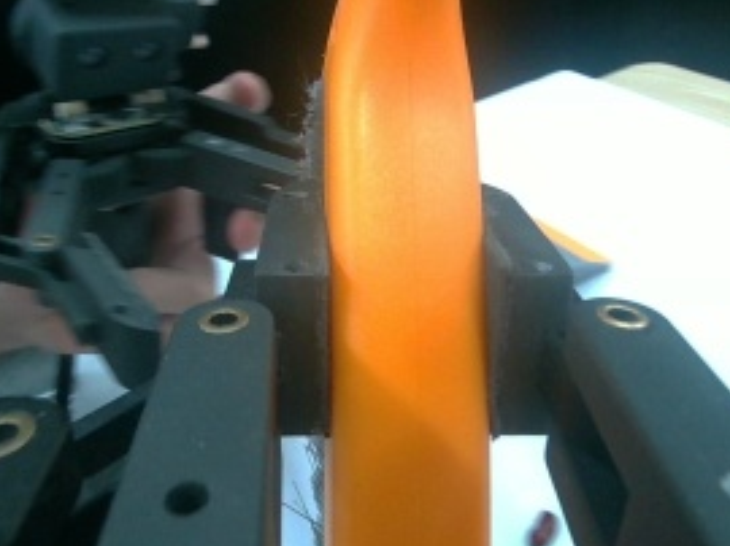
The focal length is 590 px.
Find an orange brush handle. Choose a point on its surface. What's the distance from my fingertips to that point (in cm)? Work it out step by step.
Where the fingertips would meet: pixel (391, 269), depth: about 11.2 cm
Orange brush handle: pixel (406, 460), depth: about 7.8 cm
Ahead = object depth - fingertip depth = 7.8 - 11.2 = -3.4 cm
Right of the fingertips: about -0.1 cm
Down from the fingertips: about 2.4 cm
Total distance = sqrt(ahead^2 + right^2 + down^2) = sqrt((-3.4)^2 + (-0.1)^2 + 2.4^2) = 4.2 cm
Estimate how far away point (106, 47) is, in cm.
19.5
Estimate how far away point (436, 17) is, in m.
0.088
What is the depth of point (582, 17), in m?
1.371
